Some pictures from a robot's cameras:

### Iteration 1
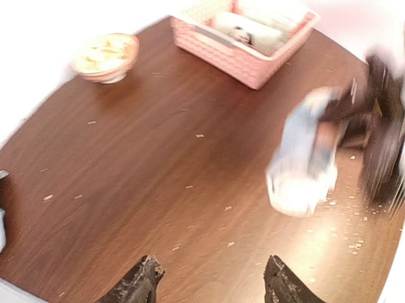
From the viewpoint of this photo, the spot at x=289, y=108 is 35.2 centimeters away.
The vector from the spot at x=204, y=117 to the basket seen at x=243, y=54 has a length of 11.9 centimeters.
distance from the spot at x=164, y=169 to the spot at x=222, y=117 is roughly 12.2 centimeters
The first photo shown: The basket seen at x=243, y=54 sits 29.9 centimeters from the camera.

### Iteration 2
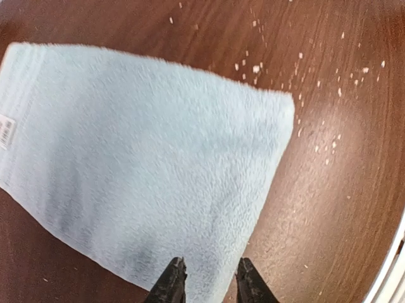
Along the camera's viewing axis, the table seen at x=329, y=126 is 15.0 centimeters out.
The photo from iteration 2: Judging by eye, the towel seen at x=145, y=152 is 14.7 centimeters from the camera.
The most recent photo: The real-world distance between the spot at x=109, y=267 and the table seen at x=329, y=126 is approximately 20.9 centimeters.

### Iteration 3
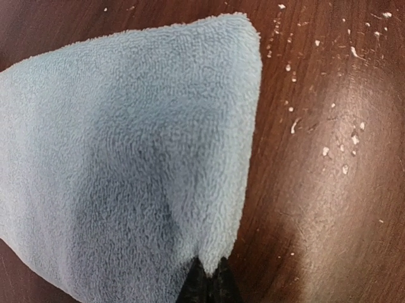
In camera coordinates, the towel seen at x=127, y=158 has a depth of 9.2 centimeters.
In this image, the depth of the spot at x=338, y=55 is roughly 8.6 centimeters.
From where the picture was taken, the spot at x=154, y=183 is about 8.9 centimeters away.

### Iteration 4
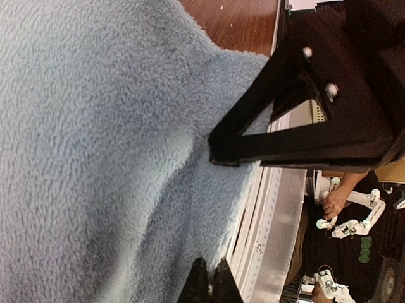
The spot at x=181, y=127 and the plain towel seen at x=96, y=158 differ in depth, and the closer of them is the plain towel seen at x=96, y=158.
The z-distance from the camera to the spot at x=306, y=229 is 85.5 centimeters.

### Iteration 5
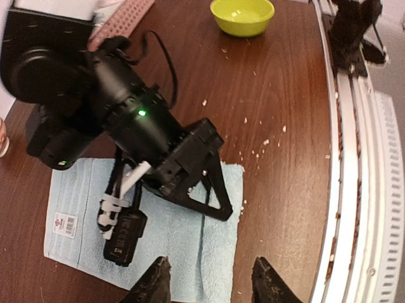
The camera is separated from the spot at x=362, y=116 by 26.1 centimeters.

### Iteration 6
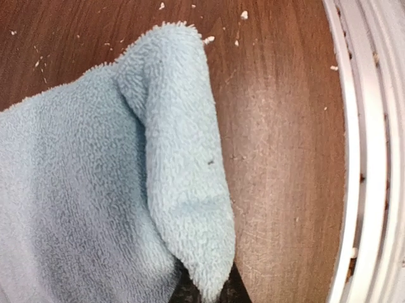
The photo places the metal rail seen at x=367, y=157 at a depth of 11.5 centimeters.
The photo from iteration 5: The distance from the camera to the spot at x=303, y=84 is 29.4 centimeters.
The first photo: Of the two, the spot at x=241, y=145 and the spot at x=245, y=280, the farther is the spot at x=241, y=145.
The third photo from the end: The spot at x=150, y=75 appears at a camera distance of 8.5 centimeters.
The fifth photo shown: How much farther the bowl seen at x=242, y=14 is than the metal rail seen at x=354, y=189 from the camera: 13.3 centimeters.
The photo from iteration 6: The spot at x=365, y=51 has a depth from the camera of 12.2 centimeters.
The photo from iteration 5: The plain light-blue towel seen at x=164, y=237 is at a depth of 23.3 centimeters.
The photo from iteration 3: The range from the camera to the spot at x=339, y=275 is 8.3 centimeters.
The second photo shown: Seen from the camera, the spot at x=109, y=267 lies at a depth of 14.1 centimeters.
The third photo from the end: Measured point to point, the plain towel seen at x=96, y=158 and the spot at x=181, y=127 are 4.5 centimeters apart.
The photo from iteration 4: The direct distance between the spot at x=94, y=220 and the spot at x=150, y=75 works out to 6.3 centimeters.
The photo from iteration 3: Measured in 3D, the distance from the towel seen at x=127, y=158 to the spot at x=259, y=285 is 8.9 centimeters.
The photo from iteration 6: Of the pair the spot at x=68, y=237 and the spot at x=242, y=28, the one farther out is the spot at x=242, y=28.
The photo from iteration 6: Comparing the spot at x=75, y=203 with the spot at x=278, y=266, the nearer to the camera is the spot at x=75, y=203.
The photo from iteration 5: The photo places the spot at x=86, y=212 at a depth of 25.3 centimeters.
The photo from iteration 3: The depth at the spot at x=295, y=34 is 9.0 centimeters.
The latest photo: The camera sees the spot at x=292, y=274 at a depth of 10.6 centimeters.
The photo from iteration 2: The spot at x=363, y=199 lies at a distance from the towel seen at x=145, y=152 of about 17.9 centimeters.
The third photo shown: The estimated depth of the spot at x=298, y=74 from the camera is 9.0 centimeters.
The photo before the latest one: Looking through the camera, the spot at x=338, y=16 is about 27.3 centimeters away.
